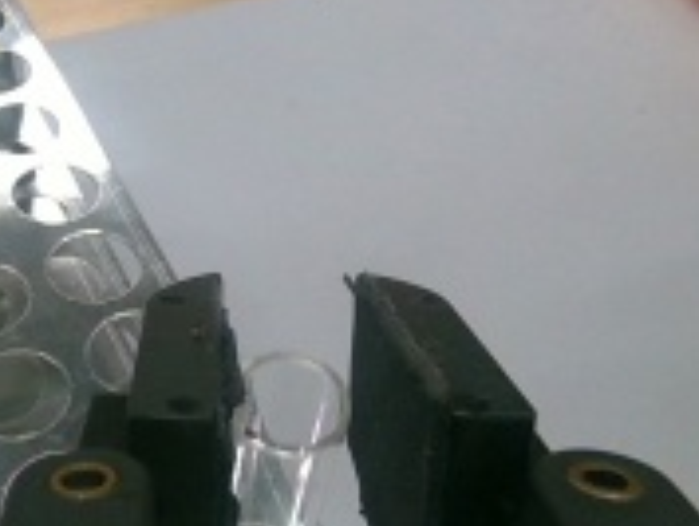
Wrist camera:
Compare the depth of the surface at (80, 231) and the surface at (45, 401). Which is farther? Tell me briefly. The more distant is the surface at (80, 231).
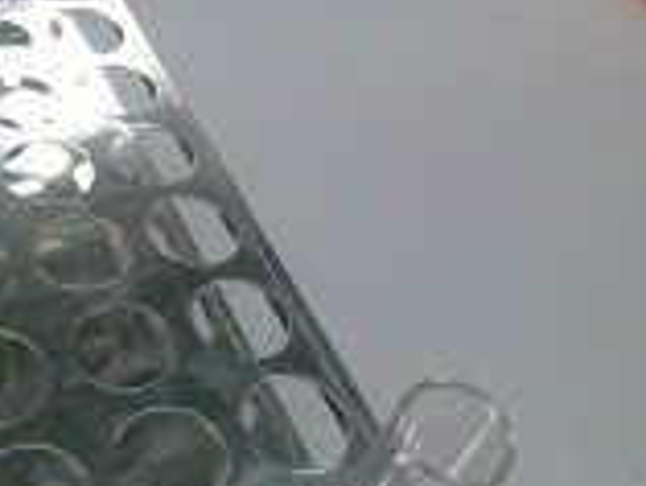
Compare the depth of the surface at (195, 306) and the surface at (113, 72). Which is farther? Tell me briefly. The more distant is the surface at (113, 72).
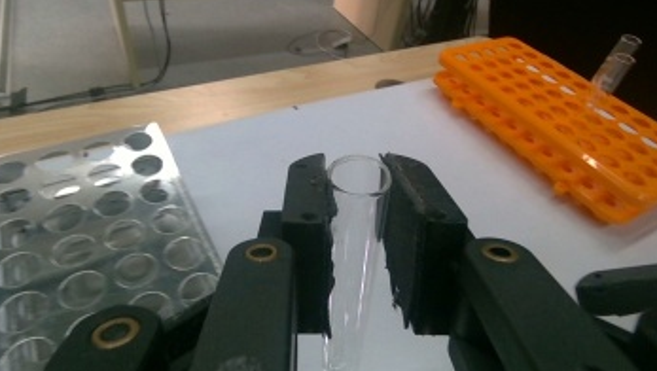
Compare the depth of the surface at (122, 239) and the surface at (536, 243). Which is farther? Tell me briefly. The more distant is the surface at (536, 243).
